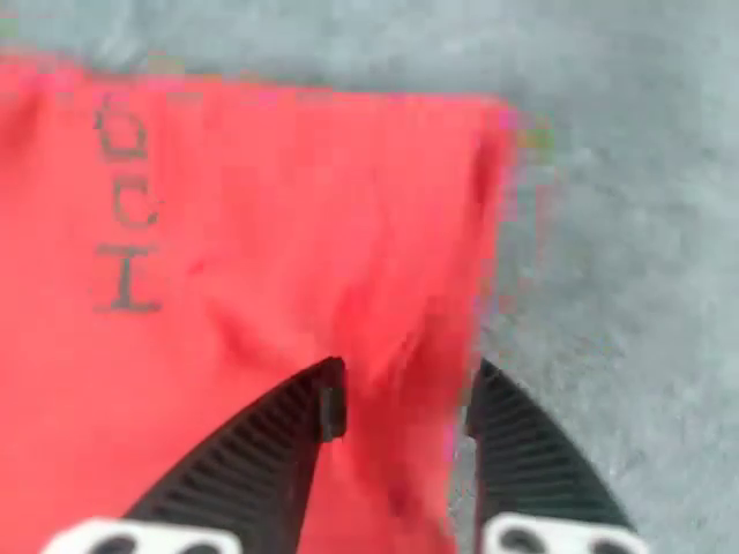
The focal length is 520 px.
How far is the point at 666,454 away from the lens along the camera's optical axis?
204mm

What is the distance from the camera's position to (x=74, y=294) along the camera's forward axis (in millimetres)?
139

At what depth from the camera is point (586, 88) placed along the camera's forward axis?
159 millimetres

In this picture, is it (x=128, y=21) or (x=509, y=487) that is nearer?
(x=509, y=487)

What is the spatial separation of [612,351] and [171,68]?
168 mm

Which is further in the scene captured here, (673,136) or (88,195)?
(673,136)

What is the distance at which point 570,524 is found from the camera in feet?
0.25

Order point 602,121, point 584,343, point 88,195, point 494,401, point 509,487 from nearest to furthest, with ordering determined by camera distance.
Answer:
point 509,487 → point 494,401 → point 88,195 → point 602,121 → point 584,343

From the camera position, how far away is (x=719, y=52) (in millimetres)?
164

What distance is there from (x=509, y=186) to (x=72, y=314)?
132 mm

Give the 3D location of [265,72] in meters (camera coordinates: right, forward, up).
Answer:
(-0.032, 0.145, 0.057)

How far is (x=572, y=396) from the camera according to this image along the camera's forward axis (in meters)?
0.19

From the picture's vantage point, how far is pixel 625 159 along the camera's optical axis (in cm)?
16.8

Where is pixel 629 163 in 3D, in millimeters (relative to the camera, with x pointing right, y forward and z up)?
(81, 169, 37)

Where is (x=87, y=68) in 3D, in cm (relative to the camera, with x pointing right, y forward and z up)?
(-7.6, 13.6, 5.4)

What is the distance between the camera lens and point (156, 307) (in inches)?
5.64

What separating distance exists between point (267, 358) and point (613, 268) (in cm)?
11.9

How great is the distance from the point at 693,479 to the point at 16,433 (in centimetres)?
23.9

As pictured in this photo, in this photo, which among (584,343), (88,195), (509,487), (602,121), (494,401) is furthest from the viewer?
(584,343)

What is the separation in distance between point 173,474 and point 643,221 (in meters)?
0.16

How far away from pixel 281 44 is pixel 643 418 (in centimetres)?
18.1

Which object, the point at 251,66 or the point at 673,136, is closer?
the point at 251,66

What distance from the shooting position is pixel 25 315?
139 mm
